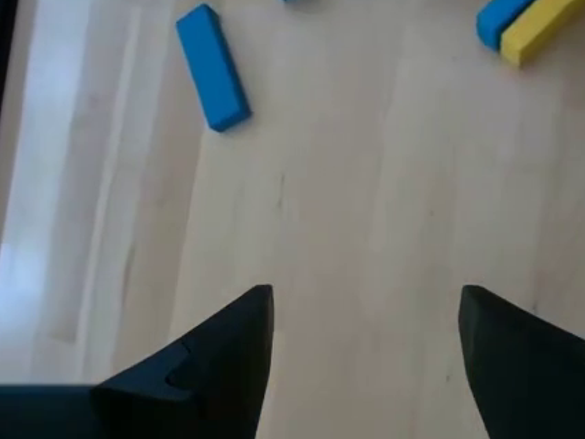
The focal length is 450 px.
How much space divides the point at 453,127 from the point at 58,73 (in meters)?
0.347

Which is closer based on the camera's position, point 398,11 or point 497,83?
point 497,83

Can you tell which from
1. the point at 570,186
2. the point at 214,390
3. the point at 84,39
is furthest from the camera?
the point at 84,39

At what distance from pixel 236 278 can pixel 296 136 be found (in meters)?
0.107

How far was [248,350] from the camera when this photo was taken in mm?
81

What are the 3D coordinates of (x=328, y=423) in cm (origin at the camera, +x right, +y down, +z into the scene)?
(2.3, 13.0, 27.9)

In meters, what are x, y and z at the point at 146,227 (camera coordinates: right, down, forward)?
(-0.114, 0.007, 0.353)

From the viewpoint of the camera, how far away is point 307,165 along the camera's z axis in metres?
0.299

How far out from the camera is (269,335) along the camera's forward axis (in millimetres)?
98

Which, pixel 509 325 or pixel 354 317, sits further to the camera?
pixel 354 317

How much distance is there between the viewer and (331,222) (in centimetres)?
28.9

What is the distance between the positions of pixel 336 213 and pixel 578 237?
13.8 cm

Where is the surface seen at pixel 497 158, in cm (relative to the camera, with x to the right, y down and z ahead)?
(11.7, -3.5, 25.0)

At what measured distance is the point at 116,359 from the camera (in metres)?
0.356

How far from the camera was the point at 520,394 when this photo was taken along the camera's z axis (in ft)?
0.244

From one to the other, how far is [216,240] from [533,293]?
0.682ft

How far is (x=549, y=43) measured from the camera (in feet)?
0.798

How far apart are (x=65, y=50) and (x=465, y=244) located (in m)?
0.378

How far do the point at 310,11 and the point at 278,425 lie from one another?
28.2 cm

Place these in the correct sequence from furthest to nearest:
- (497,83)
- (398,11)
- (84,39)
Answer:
(84,39) → (398,11) → (497,83)

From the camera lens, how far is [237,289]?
0.314 m

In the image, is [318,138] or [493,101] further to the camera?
[318,138]

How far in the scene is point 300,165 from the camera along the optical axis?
0.990 ft
